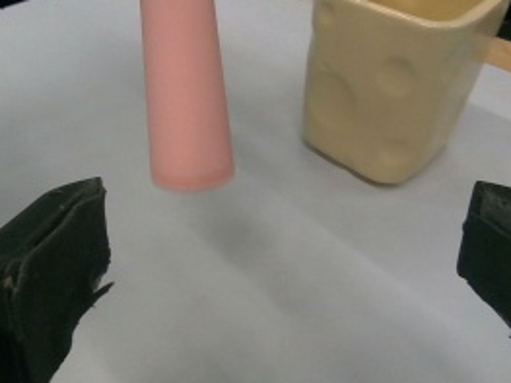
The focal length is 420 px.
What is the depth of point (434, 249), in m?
0.236
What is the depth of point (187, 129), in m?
0.139
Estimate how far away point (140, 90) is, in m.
0.354
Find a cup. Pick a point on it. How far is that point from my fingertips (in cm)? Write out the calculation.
Where the fingertips would meet: pixel (273, 210), depth ≈ 11.2 cm
Cup: pixel (403, 63), depth ≈ 20.4 cm
Ahead = object depth - fingertip depth = 20.4 - 11.2 = 9.2 cm
Right of the fingertips ≈ 7.1 cm
Down from the fingertips ≈ -6.5 cm
Distance = √(ahead² + right² + down²) = √(9.2² + 7.1² + (-6.5)²) = 13.3 cm
